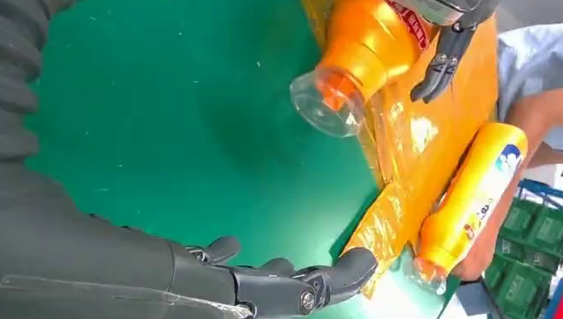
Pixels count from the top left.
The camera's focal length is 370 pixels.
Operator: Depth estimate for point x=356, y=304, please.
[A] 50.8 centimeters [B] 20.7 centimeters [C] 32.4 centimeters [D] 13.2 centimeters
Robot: A
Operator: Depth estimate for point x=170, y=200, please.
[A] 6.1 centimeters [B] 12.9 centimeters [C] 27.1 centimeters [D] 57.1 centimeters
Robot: C
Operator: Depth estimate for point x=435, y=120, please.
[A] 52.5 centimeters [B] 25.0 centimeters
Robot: A
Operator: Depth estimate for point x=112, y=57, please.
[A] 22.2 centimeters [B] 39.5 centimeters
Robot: A
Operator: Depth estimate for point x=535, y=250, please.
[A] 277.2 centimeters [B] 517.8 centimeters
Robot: A
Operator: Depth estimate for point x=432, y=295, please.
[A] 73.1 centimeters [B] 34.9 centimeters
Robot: A
